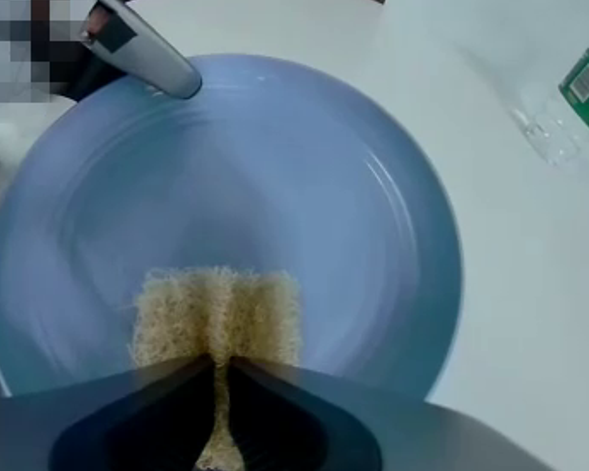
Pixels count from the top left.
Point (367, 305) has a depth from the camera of 5.6 in.
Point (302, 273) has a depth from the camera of 5.8 in.
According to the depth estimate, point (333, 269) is 5.9 in from the camera.
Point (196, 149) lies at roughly 6.5 in from the camera.
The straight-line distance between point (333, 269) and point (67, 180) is 7.0 in.
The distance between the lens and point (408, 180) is 6.4 in.
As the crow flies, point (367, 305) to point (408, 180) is 3.2 in.
